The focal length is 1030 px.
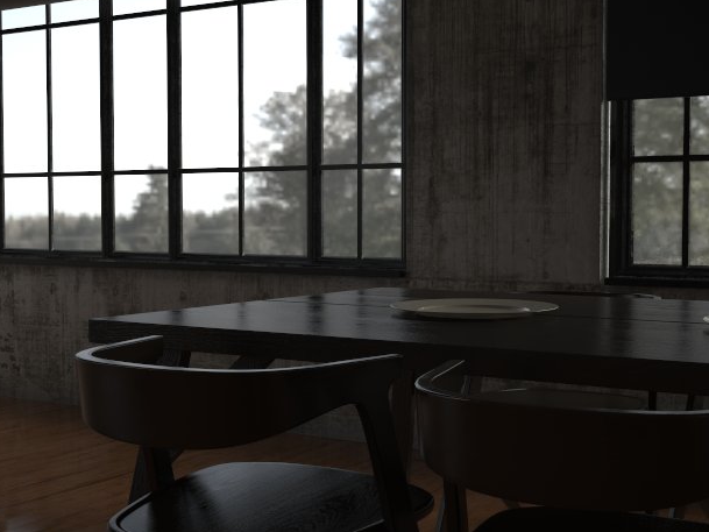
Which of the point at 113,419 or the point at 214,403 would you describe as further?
the point at 113,419

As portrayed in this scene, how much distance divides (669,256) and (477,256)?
3.36 feet

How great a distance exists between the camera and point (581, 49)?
515cm

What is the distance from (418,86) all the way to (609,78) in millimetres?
1094

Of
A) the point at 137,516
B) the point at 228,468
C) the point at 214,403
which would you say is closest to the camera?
the point at 214,403

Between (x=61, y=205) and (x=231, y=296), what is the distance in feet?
5.64

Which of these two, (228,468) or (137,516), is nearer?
(137,516)

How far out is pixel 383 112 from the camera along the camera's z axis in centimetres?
593

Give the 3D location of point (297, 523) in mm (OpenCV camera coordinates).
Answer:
(-132, 603, 2439)

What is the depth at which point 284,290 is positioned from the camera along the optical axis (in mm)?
6243

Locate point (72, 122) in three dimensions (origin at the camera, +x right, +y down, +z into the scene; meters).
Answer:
(-1.95, -0.99, 7.33)

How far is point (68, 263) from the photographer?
7184 mm

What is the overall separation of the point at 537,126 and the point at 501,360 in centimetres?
315

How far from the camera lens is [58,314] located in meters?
7.33

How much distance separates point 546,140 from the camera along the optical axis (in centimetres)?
527

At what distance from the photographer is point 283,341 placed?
2.70 metres

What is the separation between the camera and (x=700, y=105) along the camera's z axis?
4926 millimetres

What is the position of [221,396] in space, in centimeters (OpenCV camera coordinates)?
(-27, 26, 212)

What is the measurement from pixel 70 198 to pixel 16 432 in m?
1.77

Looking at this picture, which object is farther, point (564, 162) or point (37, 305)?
point (37, 305)

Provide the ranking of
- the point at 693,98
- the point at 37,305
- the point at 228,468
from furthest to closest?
the point at 37,305, the point at 693,98, the point at 228,468

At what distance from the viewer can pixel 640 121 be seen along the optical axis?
5.10 metres

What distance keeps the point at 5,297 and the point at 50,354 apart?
1.96 ft
